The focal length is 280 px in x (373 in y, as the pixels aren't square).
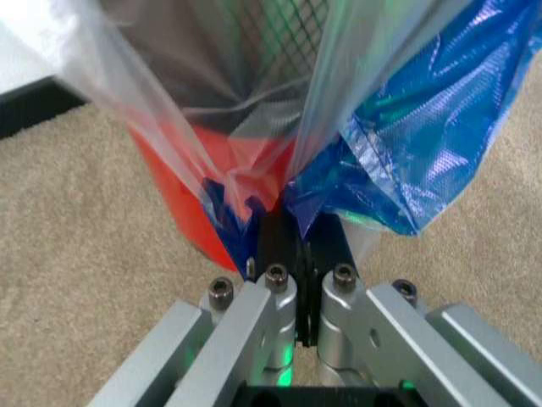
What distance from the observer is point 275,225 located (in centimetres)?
11.8

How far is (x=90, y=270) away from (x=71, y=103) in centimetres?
22.4

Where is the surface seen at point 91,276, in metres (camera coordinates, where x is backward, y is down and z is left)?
(-0.356, 0.070, 0.234)

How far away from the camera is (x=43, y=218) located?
37.9 centimetres

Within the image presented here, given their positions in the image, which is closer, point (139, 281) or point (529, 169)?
point (139, 281)

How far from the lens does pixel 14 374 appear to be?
30.7 cm

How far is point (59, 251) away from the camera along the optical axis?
1.195 feet

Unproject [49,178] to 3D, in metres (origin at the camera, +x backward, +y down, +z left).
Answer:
(-0.402, -0.030, 0.328)

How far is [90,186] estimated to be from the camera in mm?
403

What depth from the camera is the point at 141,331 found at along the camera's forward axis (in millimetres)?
335

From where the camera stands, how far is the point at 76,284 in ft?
1.15

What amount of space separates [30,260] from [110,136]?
170mm

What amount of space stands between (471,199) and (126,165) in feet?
1.77

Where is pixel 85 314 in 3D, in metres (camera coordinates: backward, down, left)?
(-0.338, 0.101, 0.230)

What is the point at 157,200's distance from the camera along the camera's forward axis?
0.40 metres

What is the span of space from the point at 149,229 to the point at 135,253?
0.100 ft

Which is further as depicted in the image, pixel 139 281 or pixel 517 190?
pixel 517 190

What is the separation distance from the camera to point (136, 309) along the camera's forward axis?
0.34 meters

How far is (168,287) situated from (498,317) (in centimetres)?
44.0

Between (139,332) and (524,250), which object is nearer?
(139,332)

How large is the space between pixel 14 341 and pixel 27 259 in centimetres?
7.8
